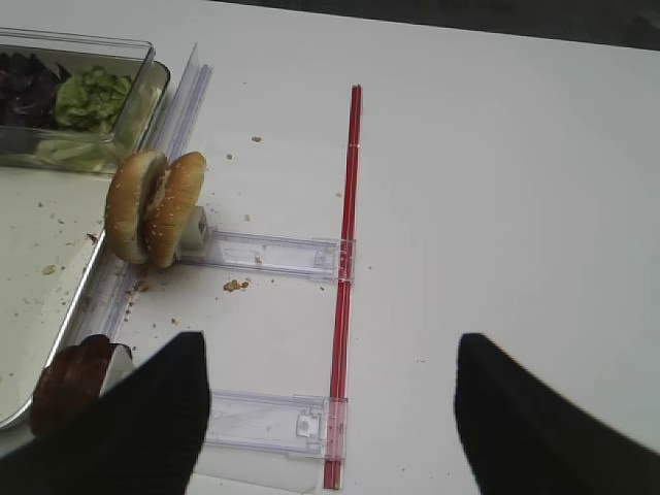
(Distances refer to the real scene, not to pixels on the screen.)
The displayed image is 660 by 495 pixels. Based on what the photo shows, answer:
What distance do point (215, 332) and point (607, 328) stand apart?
297 millimetres

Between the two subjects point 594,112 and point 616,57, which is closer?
point 594,112

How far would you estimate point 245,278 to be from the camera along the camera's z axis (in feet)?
1.28

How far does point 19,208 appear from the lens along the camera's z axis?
41.0 centimetres

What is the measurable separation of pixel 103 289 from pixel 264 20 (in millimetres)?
386

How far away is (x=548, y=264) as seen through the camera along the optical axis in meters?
0.42

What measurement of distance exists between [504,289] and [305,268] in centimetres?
16.0

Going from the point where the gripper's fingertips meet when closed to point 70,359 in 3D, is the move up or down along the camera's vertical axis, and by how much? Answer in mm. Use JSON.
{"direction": "down", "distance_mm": 38}

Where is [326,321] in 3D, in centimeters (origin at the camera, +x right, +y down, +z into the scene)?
(-0.5, 6.6, 37.4)

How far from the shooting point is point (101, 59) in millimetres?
480

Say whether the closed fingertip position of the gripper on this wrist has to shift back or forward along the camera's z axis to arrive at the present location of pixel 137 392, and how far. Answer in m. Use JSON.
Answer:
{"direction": "back", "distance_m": 0.031}

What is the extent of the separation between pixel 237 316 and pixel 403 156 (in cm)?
22.5

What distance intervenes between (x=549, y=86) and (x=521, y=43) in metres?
0.08

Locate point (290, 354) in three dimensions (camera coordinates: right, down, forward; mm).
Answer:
(-30, 87, 357)

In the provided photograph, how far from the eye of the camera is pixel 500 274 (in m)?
0.41

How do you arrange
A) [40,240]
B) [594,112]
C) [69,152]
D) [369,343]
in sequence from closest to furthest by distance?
[369,343] < [40,240] < [69,152] < [594,112]

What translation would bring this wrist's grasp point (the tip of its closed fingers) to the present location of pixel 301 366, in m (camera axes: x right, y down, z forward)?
(-0.022, 0.061, 0.232)

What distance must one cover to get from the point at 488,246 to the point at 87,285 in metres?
0.32

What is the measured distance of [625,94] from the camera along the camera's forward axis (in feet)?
1.87

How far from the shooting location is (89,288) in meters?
0.37

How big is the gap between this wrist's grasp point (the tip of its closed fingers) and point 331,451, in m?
0.23

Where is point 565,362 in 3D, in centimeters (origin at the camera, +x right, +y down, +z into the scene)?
(17.0, 9.5, 37.0)

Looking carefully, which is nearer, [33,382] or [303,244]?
[33,382]

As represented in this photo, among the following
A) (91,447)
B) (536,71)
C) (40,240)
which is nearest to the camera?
(91,447)

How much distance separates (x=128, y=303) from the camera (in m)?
0.37

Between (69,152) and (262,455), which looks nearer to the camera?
(262,455)

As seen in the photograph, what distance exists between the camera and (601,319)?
0.40 m
